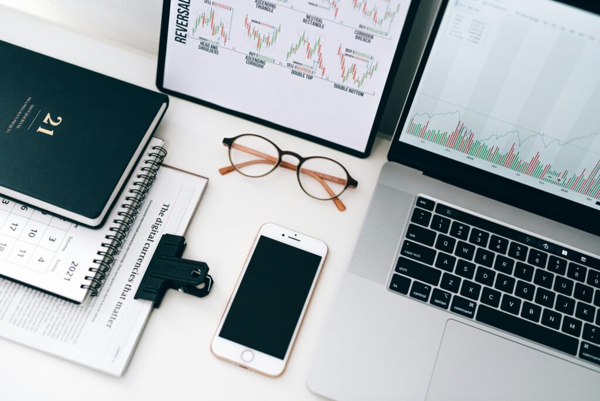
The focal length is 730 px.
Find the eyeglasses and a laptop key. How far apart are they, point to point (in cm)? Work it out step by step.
Eyeglasses: pixel (306, 170), depth ≈ 70.0 cm
Laptop key: pixel (527, 330), depth ≈ 63.7 cm
Difference across the image ≈ 23.9 cm
Depth difference = 70.0 - 63.7 = 6.3 cm
Straight-line distance = √(difference across the image² + depth difference²) = √(23.9² + 6.3²) = 24.7 cm
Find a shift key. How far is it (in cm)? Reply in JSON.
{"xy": [418, 271], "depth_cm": 65.2}
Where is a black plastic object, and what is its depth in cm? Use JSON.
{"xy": [173, 272], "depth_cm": 62.8}
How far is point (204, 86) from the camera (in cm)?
71.7
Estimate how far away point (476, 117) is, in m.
0.648
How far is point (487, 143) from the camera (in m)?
0.659
